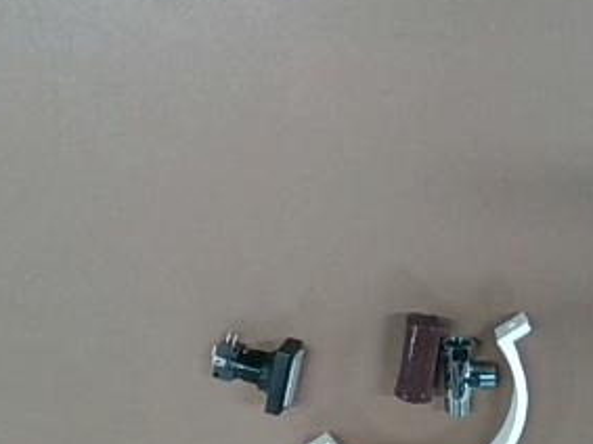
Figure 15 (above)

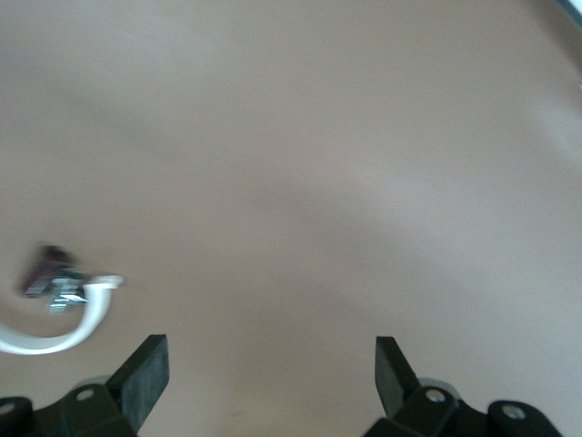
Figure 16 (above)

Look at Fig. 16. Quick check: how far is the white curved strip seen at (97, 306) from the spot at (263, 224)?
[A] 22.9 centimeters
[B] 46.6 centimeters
A
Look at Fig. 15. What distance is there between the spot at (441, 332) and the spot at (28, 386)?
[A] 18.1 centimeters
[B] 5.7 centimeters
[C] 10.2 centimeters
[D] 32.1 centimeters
D
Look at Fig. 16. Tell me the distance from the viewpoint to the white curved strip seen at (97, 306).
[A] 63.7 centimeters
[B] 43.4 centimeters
B
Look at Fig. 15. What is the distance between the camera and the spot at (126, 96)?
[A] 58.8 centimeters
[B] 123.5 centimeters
A
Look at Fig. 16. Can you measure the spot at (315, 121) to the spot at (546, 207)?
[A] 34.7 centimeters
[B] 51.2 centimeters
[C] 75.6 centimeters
A
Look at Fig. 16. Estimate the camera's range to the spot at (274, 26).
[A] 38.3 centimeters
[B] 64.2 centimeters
A
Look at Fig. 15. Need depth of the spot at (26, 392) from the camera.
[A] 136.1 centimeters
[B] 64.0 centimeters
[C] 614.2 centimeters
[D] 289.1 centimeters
B
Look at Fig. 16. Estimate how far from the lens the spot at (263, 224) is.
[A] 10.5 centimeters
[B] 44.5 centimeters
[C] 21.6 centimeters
B
